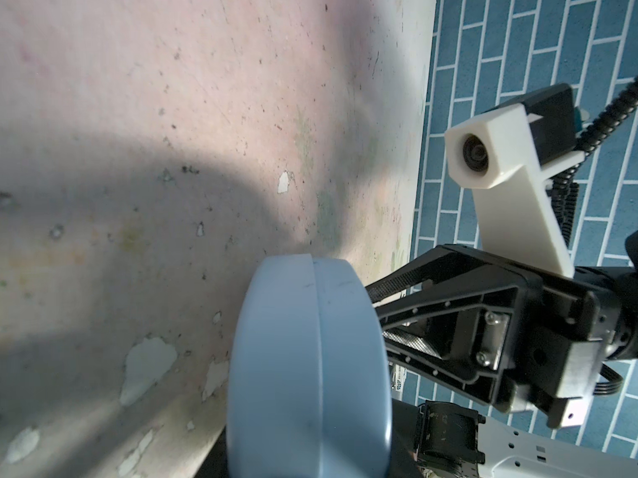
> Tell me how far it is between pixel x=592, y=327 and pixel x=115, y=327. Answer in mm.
About 190 mm
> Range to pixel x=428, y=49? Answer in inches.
About 19.5 in
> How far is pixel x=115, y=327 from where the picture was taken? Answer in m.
About 0.077 m
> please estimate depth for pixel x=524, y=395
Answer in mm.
About 143 mm
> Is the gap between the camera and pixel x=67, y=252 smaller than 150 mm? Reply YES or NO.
YES
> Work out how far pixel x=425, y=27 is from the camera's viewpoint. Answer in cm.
About 45.9 cm
